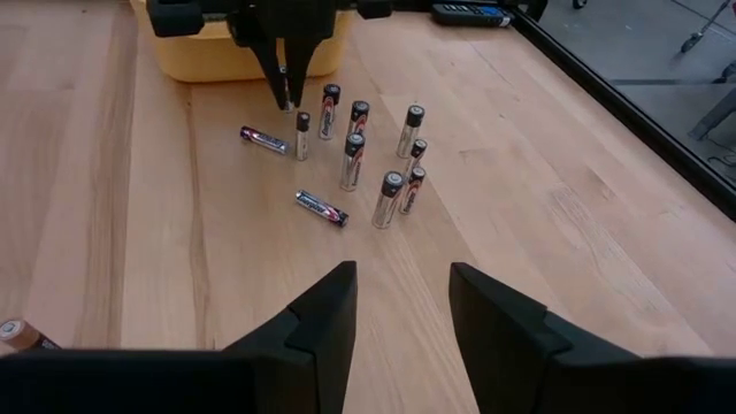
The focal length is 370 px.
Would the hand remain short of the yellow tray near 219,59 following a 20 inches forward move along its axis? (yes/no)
no
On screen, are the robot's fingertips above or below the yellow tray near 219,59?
below
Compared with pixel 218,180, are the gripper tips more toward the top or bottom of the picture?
bottom
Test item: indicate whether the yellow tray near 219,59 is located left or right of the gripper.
left
